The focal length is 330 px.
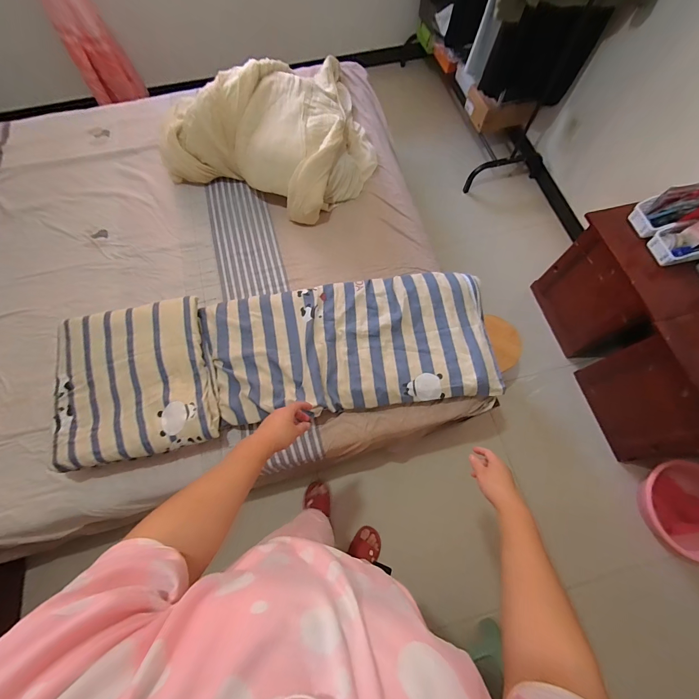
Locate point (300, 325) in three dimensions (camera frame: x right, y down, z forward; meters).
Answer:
(-0.157, -0.077, 1.044)

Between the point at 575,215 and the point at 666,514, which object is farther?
the point at 575,215

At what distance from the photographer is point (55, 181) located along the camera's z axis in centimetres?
127.4

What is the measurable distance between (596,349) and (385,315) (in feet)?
3.052

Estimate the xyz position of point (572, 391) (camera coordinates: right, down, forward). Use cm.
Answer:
(100.3, 18.9, 147.0)

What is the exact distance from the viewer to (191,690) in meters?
0.191

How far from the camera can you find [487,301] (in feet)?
5.807

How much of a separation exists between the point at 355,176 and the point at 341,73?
0.601 metres

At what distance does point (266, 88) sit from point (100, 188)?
754 millimetres

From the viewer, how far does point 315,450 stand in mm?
1018

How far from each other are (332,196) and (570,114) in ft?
4.125

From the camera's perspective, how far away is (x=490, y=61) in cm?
142.7

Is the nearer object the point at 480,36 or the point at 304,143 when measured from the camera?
the point at 304,143

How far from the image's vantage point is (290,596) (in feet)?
0.879

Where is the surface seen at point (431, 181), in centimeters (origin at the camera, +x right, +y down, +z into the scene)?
(52.5, -107.7, 208.8)

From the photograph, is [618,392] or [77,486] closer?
[77,486]

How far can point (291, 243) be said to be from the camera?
124.0 centimetres

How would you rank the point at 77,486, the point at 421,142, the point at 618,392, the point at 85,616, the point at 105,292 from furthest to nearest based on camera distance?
the point at 421,142 > the point at 618,392 > the point at 105,292 > the point at 77,486 > the point at 85,616

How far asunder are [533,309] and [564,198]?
0.626 meters

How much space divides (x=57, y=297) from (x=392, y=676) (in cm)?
142.5

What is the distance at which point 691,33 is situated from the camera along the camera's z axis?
1.078 metres

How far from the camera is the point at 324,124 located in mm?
1194

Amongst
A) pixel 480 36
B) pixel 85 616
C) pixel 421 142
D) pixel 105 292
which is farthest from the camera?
pixel 421 142
